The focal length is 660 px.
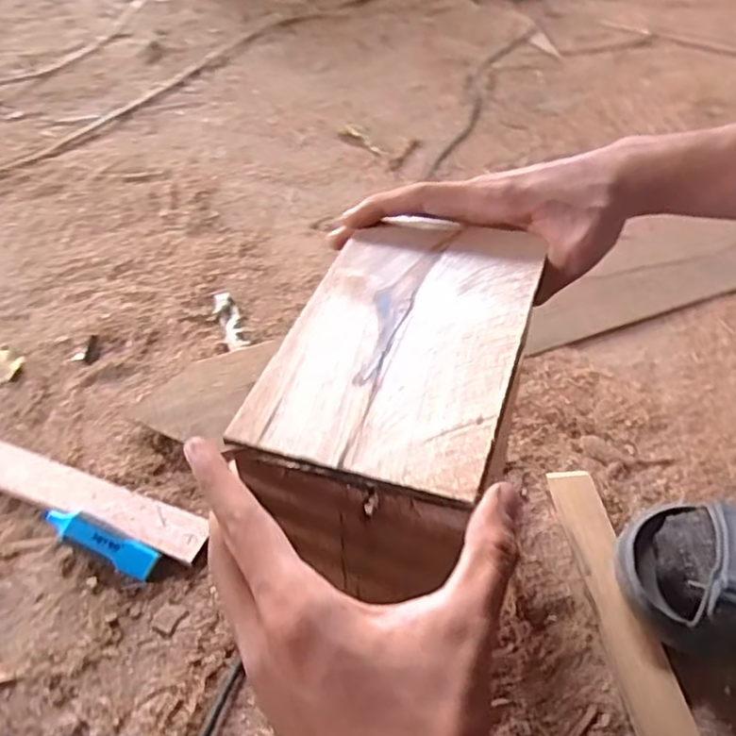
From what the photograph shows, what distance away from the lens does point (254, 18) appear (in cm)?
145.7

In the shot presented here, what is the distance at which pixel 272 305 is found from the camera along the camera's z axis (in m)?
0.722

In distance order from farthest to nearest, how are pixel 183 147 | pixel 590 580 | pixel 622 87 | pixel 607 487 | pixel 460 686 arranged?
pixel 622 87
pixel 183 147
pixel 607 487
pixel 590 580
pixel 460 686

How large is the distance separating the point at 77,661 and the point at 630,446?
467 millimetres

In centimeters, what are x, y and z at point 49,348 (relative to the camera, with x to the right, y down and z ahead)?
(-33.3, -2.0, 68.9)

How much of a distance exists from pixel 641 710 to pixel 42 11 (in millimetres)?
1967

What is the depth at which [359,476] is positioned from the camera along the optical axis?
10.89 inches

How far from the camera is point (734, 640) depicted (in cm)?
45.3

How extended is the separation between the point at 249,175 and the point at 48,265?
0.974ft

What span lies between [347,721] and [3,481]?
448mm

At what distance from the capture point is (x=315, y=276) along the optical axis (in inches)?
29.81

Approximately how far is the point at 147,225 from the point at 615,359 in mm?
597

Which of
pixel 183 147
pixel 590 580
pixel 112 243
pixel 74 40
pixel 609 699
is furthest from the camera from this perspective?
pixel 74 40

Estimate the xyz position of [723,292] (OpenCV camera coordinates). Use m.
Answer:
(0.393, -0.084, 0.730)

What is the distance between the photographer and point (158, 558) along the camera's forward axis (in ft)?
1.624

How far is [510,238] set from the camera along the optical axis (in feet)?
1.281

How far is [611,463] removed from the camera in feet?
1.855

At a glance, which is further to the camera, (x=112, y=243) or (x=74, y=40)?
(x=74, y=40)

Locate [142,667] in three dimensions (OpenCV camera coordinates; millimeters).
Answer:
(-156, 206, 454)

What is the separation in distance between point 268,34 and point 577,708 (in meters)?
1.390

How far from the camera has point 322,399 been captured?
305 millimetres

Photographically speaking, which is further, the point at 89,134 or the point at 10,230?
the point at 89,134

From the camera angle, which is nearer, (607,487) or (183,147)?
(607,487)
